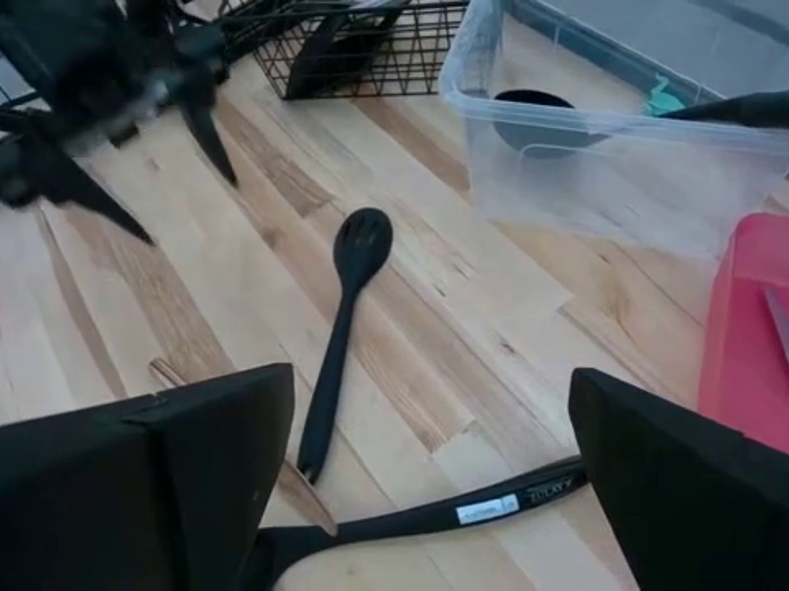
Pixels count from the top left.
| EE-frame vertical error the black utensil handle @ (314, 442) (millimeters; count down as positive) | +191 |
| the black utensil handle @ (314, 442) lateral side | left |
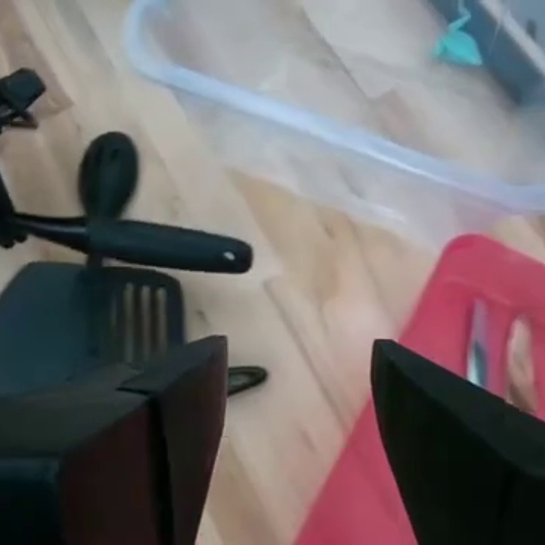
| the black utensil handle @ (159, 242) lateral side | left |
